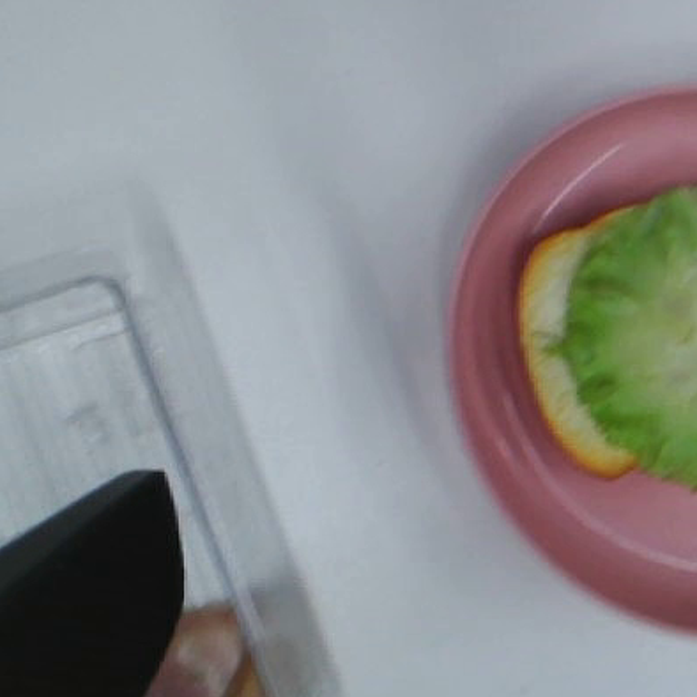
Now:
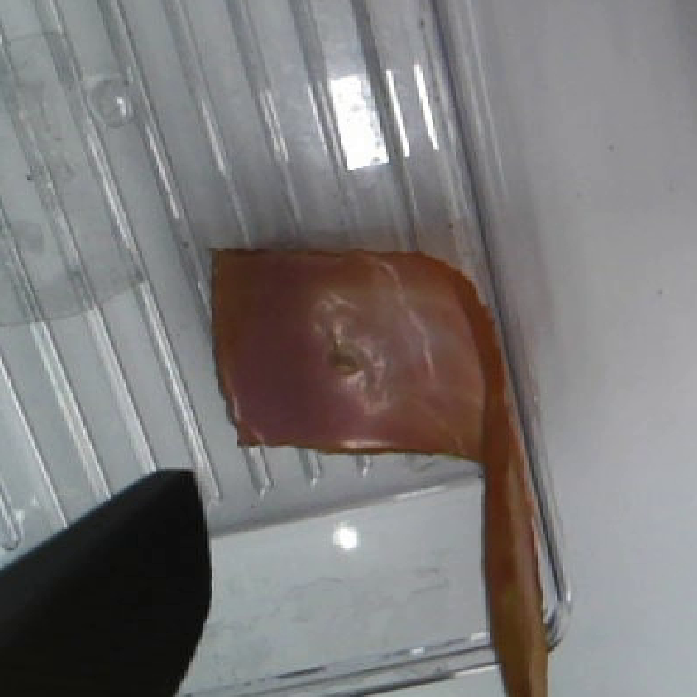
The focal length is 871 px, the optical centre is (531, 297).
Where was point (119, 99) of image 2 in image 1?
hidden
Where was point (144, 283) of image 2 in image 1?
hidden
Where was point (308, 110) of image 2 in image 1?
hidden
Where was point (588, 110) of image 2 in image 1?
[312, 523]
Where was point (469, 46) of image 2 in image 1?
[244, 502]
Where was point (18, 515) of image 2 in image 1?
out of view
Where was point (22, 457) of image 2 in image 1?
out of view
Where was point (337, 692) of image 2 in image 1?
out of view
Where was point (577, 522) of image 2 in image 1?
out of view
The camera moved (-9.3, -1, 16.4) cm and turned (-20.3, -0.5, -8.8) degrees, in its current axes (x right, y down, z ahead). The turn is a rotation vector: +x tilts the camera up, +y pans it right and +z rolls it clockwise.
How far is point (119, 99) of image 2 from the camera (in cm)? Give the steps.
In image 1: hidden, so can't triangulate
Estimated depth ≈ 16.4 cm
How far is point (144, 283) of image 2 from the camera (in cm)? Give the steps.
In image 1: hidden, so can't triangulate
Estimated depth ≈ 17.5 cm
